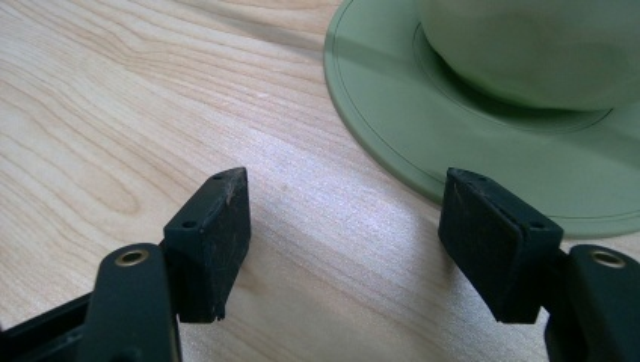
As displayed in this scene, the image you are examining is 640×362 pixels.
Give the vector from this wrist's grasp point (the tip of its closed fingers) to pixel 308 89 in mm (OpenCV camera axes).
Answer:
(-13, -44, 24)

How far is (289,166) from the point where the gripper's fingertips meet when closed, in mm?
23

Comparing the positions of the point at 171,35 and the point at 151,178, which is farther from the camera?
the point at 171,35

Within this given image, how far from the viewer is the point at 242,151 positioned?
12.1 cm

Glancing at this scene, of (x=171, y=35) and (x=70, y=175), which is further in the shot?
(x=171, y=35)

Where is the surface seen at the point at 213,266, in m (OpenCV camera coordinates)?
(-0.021, 0.017, 0.066)

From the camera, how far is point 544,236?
0.200 ft

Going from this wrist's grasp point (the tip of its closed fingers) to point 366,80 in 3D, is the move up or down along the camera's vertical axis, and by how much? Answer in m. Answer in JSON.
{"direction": "up", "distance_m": 0.047}

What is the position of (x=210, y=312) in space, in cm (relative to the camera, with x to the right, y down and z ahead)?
(-2.2, 2.7, 6.6)

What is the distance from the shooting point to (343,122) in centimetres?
12.7

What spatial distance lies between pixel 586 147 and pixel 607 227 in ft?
0.101

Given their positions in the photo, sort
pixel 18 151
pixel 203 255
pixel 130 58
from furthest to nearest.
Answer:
pixel 130 58, pixel 18 151, pixel 203 255

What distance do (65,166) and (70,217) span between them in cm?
2.2

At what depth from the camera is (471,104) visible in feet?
0.410

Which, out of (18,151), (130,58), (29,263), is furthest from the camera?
(130,58)

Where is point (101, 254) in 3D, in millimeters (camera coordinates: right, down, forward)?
(-68, 23, 102)

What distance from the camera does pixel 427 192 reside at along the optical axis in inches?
4.31

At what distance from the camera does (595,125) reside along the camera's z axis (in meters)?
0.121

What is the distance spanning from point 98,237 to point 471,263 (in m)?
0.111

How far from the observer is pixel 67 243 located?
10.4 cm

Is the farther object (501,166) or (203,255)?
(501,166)

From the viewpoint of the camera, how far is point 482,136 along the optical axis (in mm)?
118

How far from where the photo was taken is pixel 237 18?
15.9cm

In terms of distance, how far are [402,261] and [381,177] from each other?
0.030 metres

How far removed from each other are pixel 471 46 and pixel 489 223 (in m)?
0.058

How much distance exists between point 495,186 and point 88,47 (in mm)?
176

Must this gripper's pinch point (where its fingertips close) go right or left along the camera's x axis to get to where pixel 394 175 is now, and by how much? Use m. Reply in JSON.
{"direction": "right", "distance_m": 0.017}
